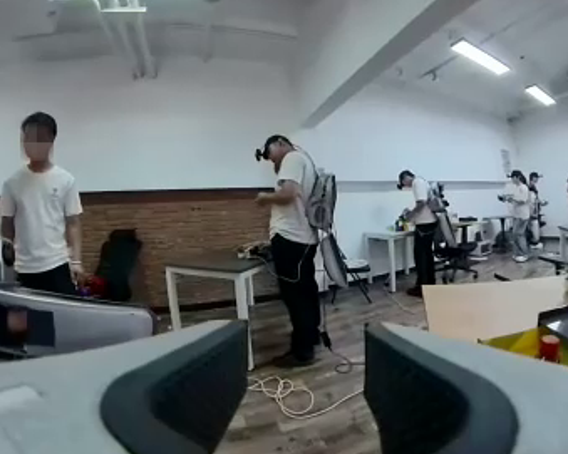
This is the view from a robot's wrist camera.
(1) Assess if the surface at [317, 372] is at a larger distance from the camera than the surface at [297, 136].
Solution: no
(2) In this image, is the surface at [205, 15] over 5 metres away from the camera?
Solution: no
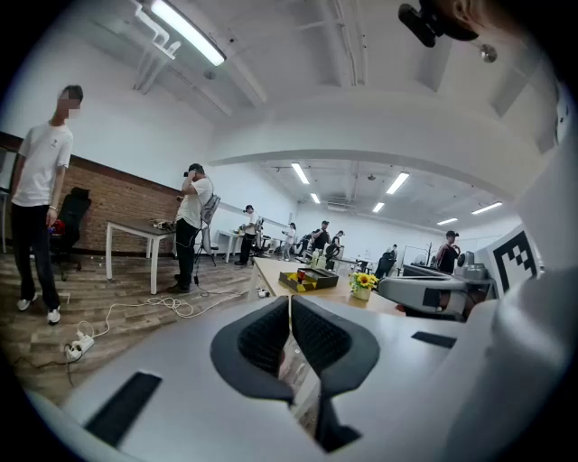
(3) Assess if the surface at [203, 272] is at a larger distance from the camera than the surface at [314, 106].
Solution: yes
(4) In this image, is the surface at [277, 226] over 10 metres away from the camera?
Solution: no
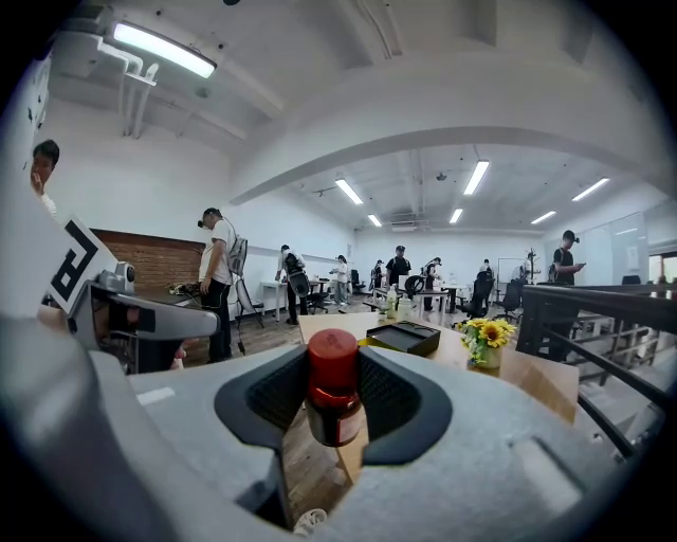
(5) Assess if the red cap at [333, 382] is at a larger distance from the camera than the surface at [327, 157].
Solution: no
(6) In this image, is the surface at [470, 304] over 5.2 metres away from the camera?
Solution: no
